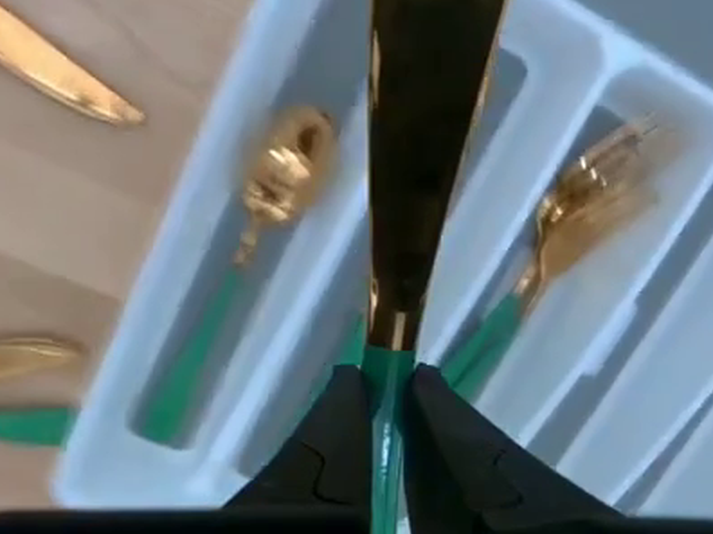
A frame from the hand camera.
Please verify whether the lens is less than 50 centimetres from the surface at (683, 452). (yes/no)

yes

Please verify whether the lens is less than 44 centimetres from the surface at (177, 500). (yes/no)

yes

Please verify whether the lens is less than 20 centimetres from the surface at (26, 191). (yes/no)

no

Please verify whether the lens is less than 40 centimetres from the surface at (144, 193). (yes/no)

yes

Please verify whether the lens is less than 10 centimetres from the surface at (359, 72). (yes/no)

no

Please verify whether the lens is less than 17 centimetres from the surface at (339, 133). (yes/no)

no

